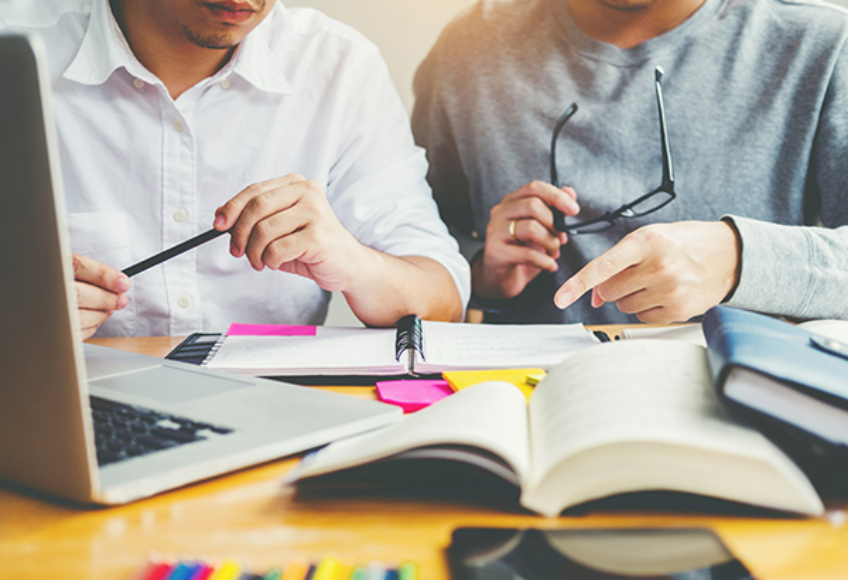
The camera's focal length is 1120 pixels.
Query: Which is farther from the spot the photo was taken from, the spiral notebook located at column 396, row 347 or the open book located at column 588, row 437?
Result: spiral notebook
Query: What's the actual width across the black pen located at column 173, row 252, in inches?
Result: 0.3
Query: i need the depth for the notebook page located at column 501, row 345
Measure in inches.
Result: 36.8
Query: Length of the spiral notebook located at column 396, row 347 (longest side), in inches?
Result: 12.5
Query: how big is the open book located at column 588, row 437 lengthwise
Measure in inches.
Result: 11.2
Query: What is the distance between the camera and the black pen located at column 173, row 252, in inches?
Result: 37.4
